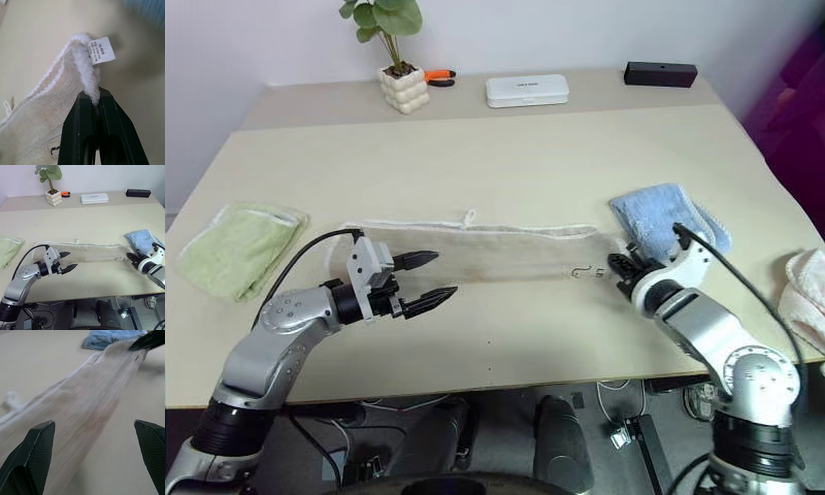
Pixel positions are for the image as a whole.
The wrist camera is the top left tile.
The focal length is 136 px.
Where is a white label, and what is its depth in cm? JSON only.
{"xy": [101, 50], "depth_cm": 9.2}
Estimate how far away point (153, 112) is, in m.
0.09
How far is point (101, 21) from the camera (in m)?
0.13
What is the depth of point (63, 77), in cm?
12.3
